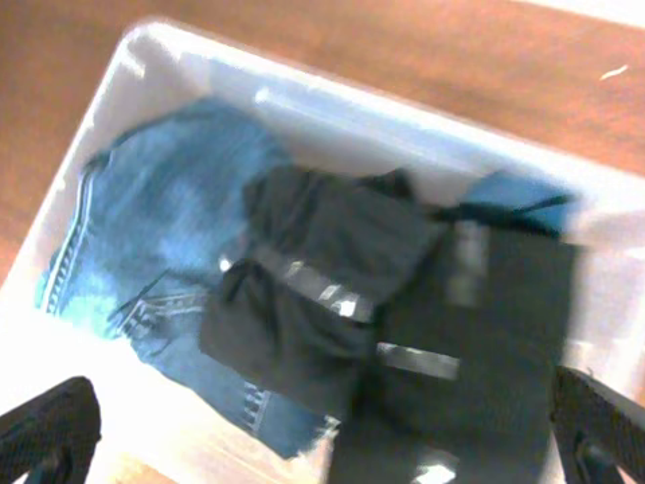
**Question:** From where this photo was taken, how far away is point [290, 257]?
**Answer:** about 10.8 in

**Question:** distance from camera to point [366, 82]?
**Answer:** about 17.1 in

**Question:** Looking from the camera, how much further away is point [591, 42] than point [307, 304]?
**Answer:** about 5.8 in

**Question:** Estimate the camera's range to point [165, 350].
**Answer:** about 12.2 in

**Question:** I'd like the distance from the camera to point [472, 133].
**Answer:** about 10.7 in

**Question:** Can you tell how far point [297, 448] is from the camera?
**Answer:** about 11.6 in

